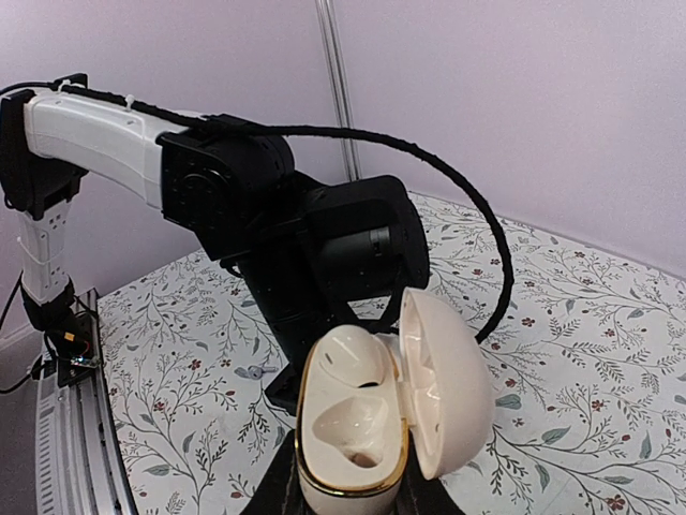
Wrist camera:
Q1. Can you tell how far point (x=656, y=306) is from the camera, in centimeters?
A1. 36.1

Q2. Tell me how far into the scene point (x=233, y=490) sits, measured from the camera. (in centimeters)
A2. 27.8

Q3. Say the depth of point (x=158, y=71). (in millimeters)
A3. 627

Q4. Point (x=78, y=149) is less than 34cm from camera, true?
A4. yes

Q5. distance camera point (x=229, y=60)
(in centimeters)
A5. 71.3

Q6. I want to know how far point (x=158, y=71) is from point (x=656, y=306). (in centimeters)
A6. 96.0

